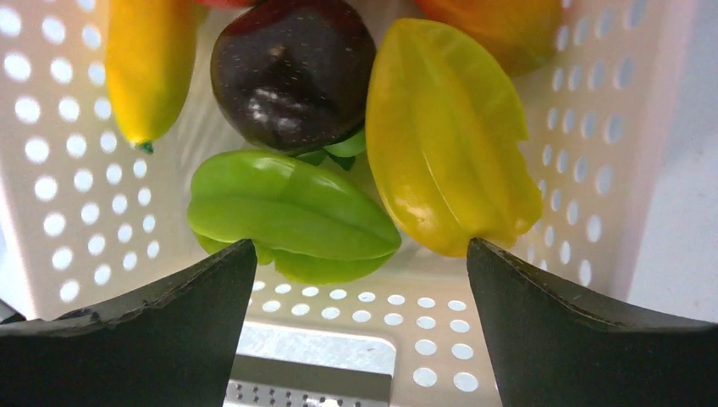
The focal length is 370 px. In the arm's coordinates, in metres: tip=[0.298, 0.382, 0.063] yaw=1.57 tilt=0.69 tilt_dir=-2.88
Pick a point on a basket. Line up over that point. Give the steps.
Basket: at (96, 197)
Where the gripper would land: (362, 244)
Offset right in the picture ≈ -0.124 m
Offset up in the picture ≈ 0.017 m
Picture right, in the arm's axes = (cos(yaw), sin(yaw)) = (cos(1.57), sin(1.57)) = (0.001, 1.000)
Picture up, in the arm's axes = (-sin(yaw), cos(yaw)) = (-1.000, 0.001)
Move = offset right × picture right + offset up × picture up = -0.124 × (0.001, 1.000) + 0.017 × (-1.000, 0.001) = (-0.017, -0.124) m
Target = tip + move = (0.298, 0.382) + (-0.017, -0.124) = (0.281, 0.258) m
Length of the move = √((-0.017)² + (-0.124)²) = 0.125 m
Lined up to begin with (within 0.02 m)? 0.125 ≥ 0.02, so no
